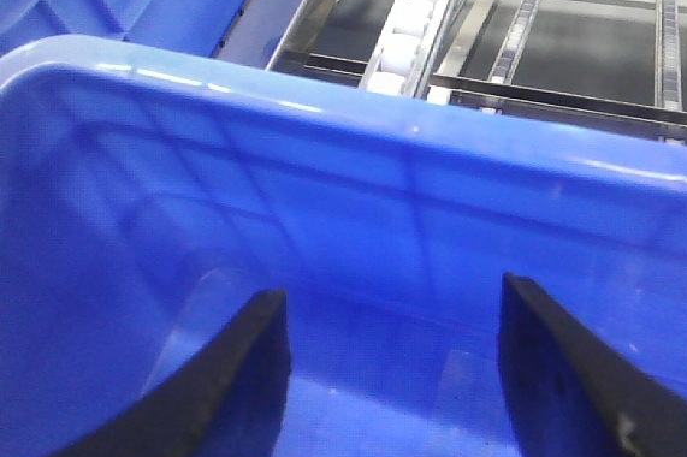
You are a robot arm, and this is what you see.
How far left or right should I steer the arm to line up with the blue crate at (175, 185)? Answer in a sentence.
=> It's 8.5 cm left.
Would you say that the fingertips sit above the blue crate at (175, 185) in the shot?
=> No.
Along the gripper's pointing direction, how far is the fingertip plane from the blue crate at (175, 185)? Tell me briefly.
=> 12.3 cm in the pointing direction.
